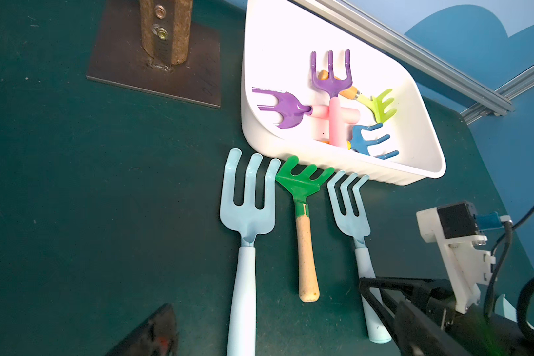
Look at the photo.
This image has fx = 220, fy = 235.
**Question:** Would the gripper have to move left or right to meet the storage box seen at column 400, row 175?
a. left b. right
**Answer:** b

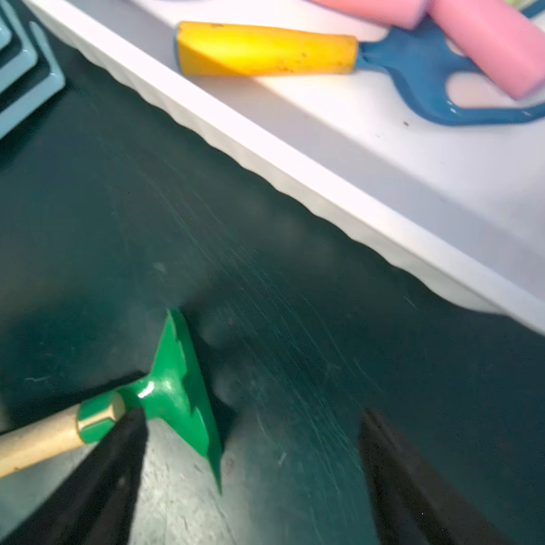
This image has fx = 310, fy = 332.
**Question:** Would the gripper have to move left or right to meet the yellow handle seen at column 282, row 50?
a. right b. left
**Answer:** a

